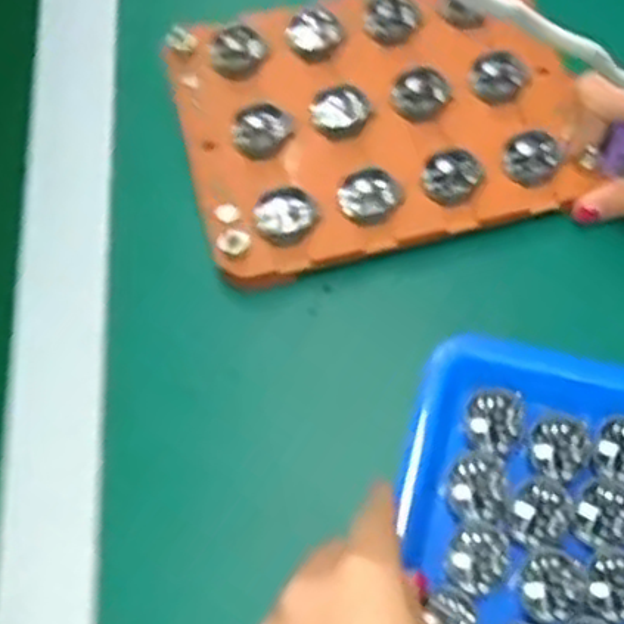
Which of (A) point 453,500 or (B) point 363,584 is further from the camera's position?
(A) point 453,500

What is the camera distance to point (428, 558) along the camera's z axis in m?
0.375

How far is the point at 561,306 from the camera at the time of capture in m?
0.454

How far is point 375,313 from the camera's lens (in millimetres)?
451

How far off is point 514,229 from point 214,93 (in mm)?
160

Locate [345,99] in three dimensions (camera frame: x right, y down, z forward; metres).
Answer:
(0.017, -0.101, 0.468)

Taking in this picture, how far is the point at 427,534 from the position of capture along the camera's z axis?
380mm

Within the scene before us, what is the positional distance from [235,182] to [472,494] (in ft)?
0.606

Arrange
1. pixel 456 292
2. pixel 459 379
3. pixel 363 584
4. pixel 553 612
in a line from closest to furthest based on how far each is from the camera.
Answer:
pixel 363 584
pixel 553 612
pixel 459 379
pixel 456 292

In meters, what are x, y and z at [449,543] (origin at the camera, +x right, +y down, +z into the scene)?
(0.055, 0.094, 0.378)

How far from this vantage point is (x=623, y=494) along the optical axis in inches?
15.07

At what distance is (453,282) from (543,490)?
0.113 metres

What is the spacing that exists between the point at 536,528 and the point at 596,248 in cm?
14.6

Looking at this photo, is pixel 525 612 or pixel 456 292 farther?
pixel 456 292

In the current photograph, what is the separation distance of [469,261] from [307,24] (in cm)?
14.9

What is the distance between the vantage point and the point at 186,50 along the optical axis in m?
0.492

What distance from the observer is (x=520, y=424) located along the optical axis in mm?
399

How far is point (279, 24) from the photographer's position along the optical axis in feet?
1.632

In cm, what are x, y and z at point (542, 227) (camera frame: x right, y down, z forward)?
(10.9, -4.0, 45.0)

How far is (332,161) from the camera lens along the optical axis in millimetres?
460

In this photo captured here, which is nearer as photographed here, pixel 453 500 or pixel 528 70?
pixel 453 500

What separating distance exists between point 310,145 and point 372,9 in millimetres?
92

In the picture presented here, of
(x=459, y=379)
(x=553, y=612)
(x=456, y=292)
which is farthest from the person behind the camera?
(x=456, y=292)
